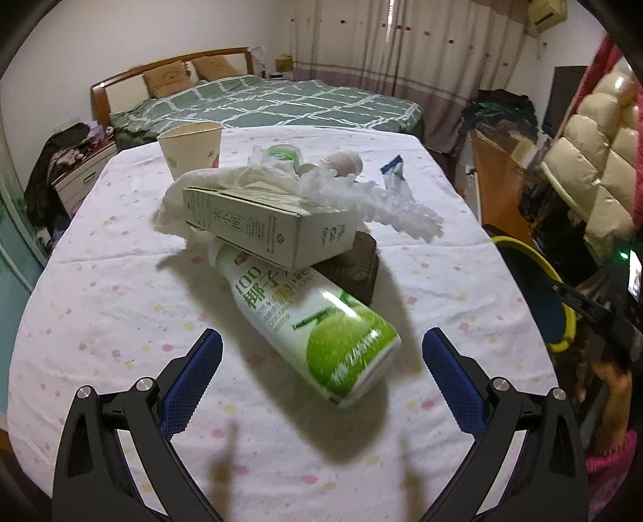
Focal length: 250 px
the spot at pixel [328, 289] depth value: 0.134m
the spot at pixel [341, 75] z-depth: 2.443m
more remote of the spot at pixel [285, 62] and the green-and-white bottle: the spot at pixel [285, 62]
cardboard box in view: yes
